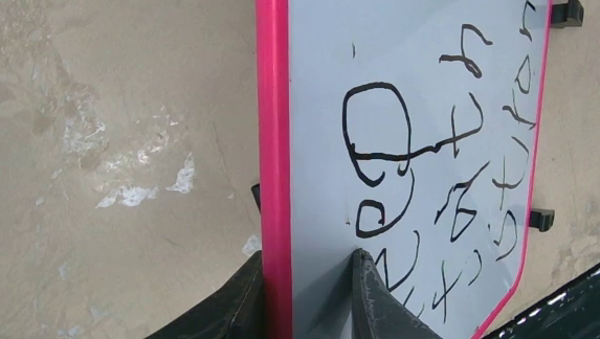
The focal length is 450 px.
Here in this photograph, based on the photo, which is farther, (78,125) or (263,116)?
(78,125)

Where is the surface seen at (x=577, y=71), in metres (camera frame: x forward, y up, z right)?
(0.334, 0.076, 0.216)

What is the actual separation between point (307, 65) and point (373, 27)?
0.03 meters

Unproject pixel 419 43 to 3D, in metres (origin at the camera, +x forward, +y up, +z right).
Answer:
(0.158, 0.045, 0.043)

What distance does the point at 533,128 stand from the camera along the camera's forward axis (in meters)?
0.30

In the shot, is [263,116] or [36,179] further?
[36,179]

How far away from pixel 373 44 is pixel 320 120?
0.03 meters

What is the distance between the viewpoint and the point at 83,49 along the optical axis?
0.989 ft

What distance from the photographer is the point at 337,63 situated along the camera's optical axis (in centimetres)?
12.5

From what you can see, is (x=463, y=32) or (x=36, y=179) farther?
(x=36, y=179)

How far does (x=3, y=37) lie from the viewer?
0.30m

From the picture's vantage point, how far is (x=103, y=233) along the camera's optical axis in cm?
32.4

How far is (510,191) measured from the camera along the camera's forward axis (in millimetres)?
274

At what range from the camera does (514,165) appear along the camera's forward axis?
27.5 centimetres

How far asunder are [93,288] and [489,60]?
0.988ft

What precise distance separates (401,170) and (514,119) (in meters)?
0.14

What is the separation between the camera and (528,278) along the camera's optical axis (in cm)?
36.4

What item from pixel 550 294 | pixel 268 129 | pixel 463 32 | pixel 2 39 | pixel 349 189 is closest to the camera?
pixel 268 129

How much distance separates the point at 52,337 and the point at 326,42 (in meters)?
0.32

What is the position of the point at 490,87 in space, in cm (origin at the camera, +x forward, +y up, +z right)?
(22.1, 4.1, 9.6)

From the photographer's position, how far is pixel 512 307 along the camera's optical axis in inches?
14.49

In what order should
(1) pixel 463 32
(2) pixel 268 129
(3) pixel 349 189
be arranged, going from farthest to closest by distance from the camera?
(1) pixel 463 32 > (3) pixel 349 189 > (2) pixel 268 129

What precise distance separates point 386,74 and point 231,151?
0.636ft
